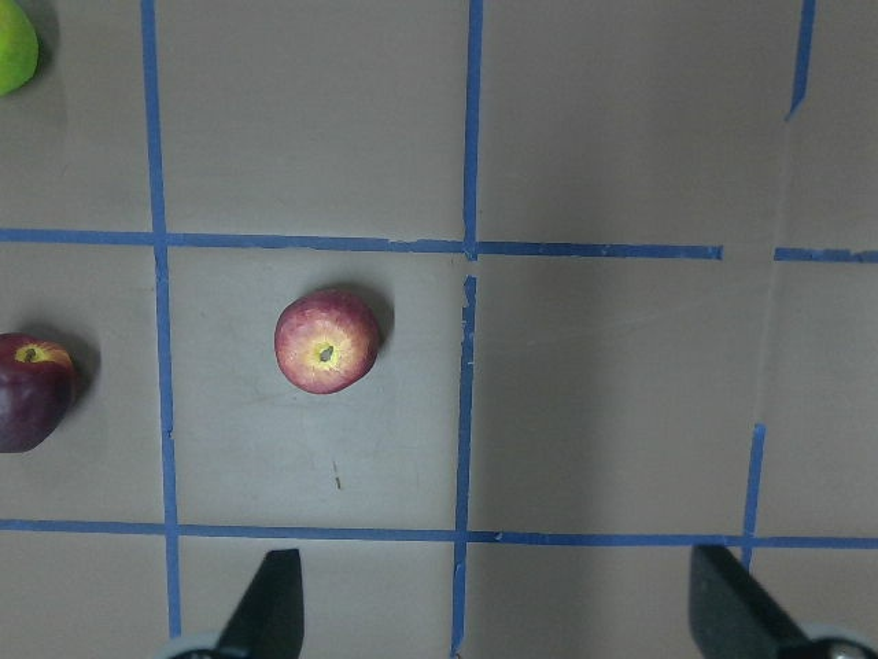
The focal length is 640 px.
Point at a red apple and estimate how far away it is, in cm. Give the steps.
Position in the image: (327, 337)
Opposite edges: (278, 365), (374, 317)
Span in pixels = √((374 - 278)² + (365 - 317)²) = 107 px
Actual span ≈ 7.5 cm
Depth = focal length · actual span / span in pixels = 640 · 7.5 / 107 = 44.9 cm
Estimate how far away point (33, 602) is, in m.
0.542
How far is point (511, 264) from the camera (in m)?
0.496
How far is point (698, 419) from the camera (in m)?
0.515
